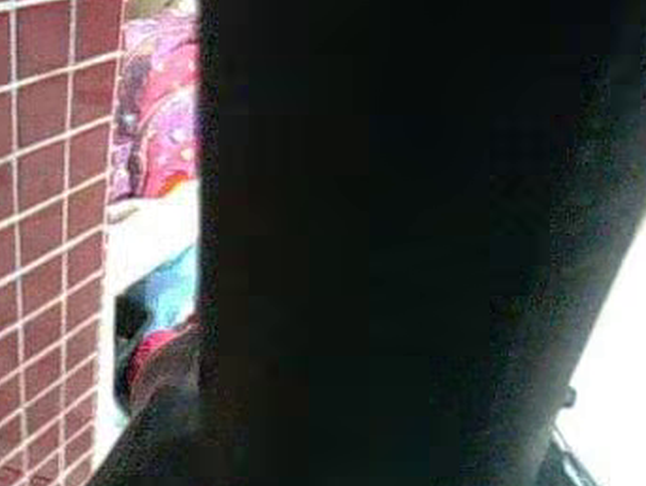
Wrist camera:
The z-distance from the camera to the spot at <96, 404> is 0.731 m.
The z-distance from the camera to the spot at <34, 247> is 0.534 m.
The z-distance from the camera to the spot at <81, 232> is 0.581 m.
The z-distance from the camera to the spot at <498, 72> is 0.050 m.
